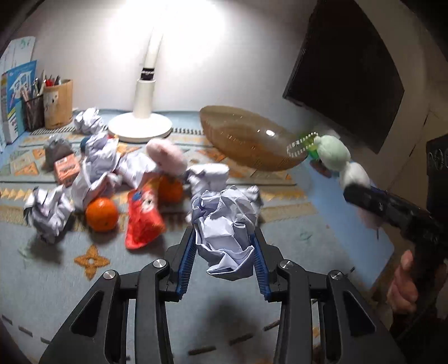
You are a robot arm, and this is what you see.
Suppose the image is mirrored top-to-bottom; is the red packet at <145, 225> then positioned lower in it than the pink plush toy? No
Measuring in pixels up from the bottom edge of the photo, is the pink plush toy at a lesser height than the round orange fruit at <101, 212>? No
